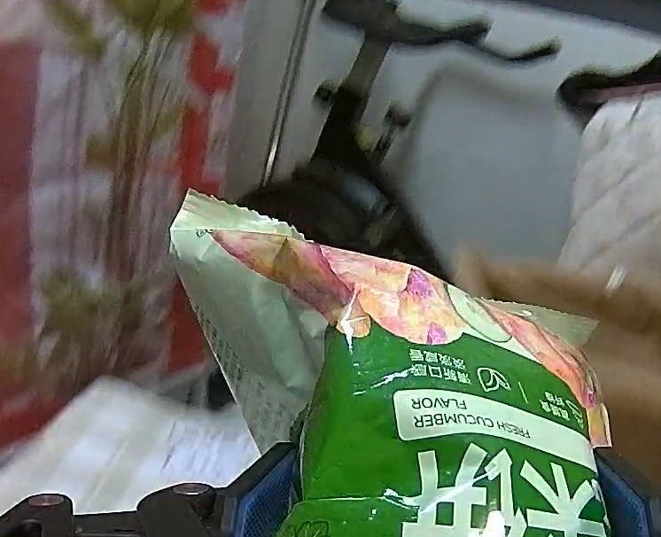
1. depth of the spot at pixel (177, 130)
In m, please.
around 1.066 meters
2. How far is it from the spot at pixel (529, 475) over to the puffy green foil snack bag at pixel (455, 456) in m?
around 0.014 meters
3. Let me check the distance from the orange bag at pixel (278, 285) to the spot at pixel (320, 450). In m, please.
I can't tell, because I don't see any orange bag.
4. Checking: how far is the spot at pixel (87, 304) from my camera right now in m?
around 1.020 meters
